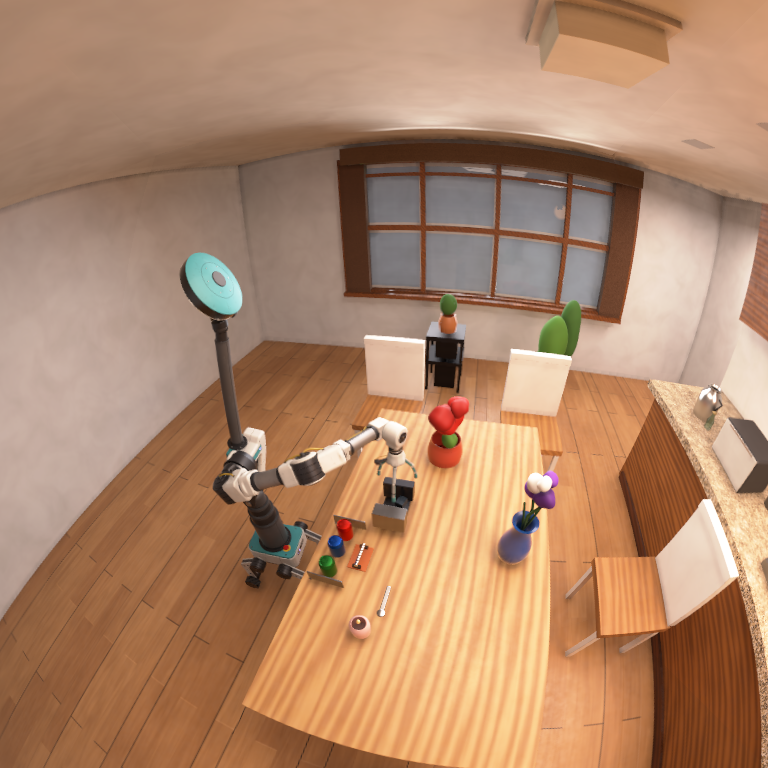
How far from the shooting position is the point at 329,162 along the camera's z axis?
11.164 feet

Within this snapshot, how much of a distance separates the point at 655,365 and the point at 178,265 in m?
6.08

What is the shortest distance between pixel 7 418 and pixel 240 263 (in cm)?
351.2

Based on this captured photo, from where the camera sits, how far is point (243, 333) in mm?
4534

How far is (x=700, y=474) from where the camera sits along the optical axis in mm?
1249

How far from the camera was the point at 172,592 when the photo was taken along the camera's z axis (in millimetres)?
1692

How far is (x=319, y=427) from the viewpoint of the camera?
3.23m

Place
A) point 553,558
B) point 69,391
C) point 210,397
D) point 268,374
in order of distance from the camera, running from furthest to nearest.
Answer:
point 268,374, point 210,397, point 69,391, point 553,558

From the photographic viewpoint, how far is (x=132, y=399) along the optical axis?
277.8 cm

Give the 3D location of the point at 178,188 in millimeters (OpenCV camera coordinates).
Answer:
(-2279, -2168, 2824)

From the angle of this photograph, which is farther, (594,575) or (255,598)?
(255,598)

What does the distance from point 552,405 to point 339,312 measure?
3.04 meters

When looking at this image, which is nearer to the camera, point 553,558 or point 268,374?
point 553,558

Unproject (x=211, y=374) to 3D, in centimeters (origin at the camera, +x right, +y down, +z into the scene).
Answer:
(-222.7, -12.3, 397.7)

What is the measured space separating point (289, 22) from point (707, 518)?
2500 mm

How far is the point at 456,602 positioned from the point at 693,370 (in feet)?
14.67

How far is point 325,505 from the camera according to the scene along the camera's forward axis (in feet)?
7.97

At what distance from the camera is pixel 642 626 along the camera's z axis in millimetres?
998

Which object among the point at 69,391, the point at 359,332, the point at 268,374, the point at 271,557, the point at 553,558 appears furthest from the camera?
the point at 359,332

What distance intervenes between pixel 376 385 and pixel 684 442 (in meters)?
2.32

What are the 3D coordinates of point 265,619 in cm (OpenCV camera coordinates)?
(-72.5, 144.1, 163.0)

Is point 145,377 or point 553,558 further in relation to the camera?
point 145,377

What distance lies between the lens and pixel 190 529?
2.17m
